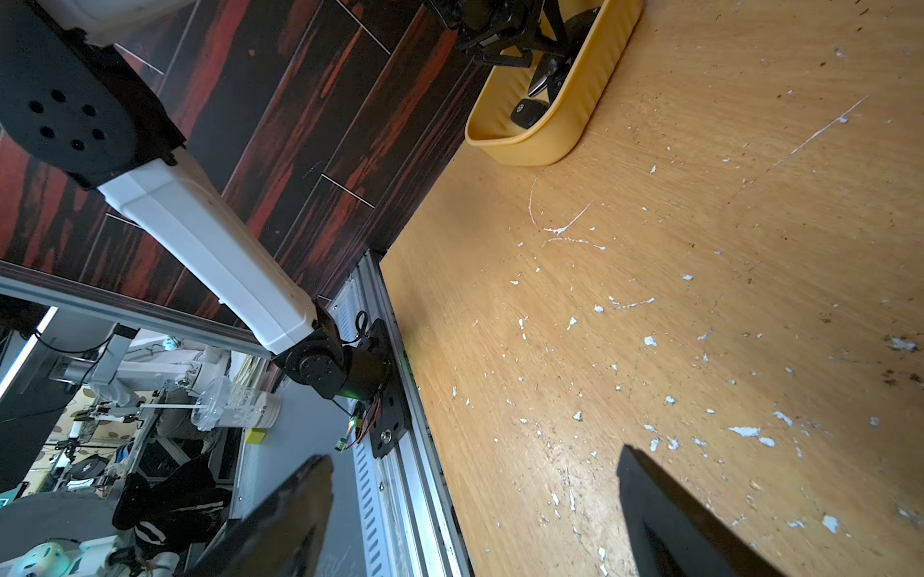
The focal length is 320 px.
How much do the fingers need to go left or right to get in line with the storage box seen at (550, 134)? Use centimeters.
8.5 centimetres right
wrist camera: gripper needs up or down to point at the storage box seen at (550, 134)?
Up
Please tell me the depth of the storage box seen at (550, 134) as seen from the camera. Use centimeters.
Around 34.6 centimetres
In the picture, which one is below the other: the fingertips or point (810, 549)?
Point (810, 549)
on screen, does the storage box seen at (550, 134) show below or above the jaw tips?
Above
